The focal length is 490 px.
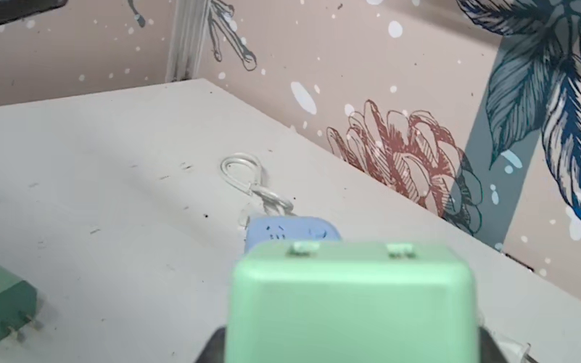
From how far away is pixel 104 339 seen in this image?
421 millimetres

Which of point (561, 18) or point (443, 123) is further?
point (443, 123)

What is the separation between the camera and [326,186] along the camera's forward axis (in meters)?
0.674

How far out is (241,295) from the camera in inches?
3.26

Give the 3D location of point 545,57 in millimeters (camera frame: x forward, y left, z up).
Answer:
(560, -319, 141)

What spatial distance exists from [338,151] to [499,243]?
272mm

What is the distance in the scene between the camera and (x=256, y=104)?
876mm

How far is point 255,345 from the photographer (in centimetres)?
8.2

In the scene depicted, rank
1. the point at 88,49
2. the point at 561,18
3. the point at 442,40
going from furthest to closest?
the point at 88,49, the point at 442,40, the point at 561,18

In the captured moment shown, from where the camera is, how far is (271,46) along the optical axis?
82.7 cm

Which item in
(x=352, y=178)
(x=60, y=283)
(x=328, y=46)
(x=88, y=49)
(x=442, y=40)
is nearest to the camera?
(x=60, y=283)

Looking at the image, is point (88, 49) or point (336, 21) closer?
point (336, 21)

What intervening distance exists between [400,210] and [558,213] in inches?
7.86

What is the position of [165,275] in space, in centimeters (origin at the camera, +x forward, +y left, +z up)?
(48.7, 11.0, -7.4)

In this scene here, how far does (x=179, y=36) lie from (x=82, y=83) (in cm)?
18.3

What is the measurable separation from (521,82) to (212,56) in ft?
1.848

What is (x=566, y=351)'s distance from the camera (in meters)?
0.500

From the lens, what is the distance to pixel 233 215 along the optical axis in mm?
582

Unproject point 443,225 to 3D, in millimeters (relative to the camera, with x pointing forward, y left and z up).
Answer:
(654, -206, -52)

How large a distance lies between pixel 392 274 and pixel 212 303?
40.8cm

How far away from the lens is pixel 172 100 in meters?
0.809

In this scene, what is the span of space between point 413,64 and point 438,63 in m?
0.039
